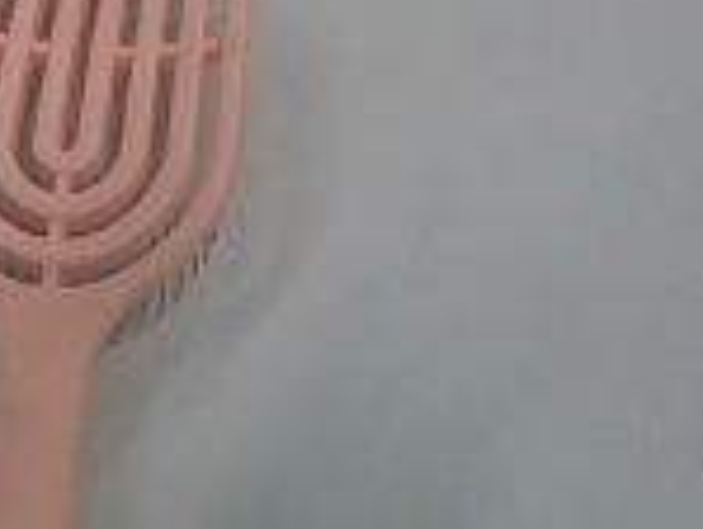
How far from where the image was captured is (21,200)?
0.200 m

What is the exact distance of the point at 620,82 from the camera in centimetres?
27.7

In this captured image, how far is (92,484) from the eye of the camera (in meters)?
0.207

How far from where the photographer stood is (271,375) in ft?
0.736

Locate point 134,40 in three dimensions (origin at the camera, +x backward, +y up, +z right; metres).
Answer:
(-0.225, 0.051, -0.049)

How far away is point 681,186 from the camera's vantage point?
0.265 m

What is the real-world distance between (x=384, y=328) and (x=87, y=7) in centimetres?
9.9

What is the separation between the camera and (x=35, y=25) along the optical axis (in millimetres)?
218

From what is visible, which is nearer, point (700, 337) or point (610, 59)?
point (700, 337)

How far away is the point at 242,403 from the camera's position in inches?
8.69

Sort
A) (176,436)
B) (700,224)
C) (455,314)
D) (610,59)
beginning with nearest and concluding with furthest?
(176,436), (455,314), (700,224), (610,59)

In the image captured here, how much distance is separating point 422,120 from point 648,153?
0.054 metres

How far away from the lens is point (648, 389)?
0.780 feet

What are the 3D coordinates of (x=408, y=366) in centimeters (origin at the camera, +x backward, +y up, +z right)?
(-23.1, -2.2, 1.1)

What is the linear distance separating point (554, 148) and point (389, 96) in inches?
1.62

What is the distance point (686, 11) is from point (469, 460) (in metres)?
0.141

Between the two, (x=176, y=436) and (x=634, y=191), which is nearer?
(x=176, y=436)

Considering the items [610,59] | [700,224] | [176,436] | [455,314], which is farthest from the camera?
[610,59]

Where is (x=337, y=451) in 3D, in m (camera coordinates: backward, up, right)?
(-0.219, -0.039, -0.004)

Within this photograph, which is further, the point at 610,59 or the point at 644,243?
the point at 610,59

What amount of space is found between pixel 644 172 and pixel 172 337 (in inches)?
4.75

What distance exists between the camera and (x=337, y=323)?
0.765ft

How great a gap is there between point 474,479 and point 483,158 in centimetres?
8.0
